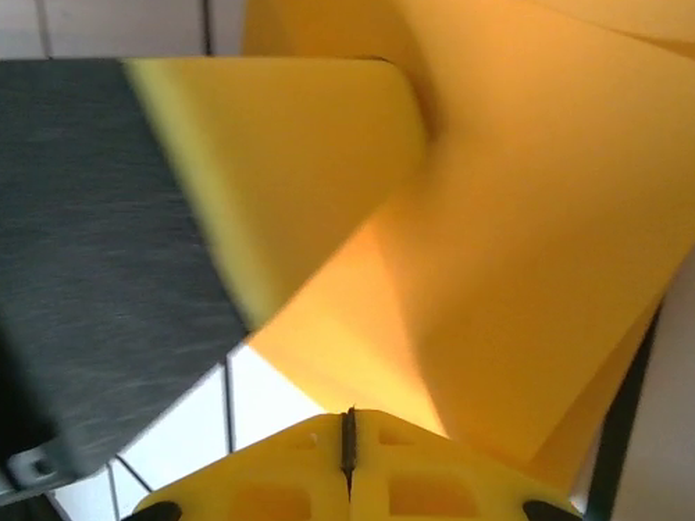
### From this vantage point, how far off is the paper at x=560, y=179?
3.1 in

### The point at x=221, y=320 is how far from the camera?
2.7 in

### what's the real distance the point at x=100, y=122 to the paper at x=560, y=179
2.4 in

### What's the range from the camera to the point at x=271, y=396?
5.7 in

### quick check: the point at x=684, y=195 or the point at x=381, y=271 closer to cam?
the point at x=684, y=195

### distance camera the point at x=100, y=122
2.4 in

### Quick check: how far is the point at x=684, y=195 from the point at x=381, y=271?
2.1 in

